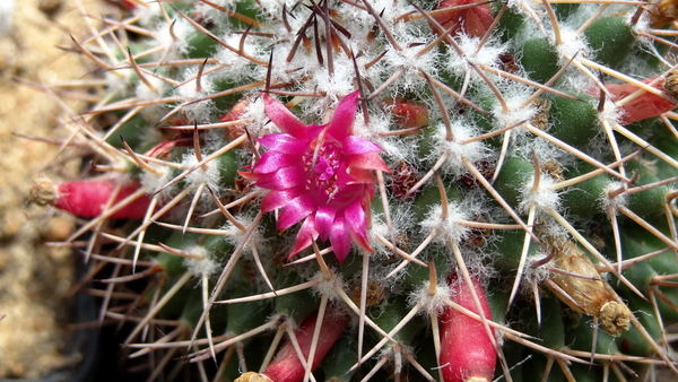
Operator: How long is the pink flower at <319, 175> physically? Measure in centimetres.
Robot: 1.7cm
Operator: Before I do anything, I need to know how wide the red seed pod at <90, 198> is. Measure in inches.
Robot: 0.2in
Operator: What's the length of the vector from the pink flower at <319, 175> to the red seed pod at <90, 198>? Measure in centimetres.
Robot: 3.4cm
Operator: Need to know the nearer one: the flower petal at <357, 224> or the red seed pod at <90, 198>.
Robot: the flower petal
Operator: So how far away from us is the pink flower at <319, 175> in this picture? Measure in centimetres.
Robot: 6.3cm
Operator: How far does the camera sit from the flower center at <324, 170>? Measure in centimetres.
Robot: 6.2cm
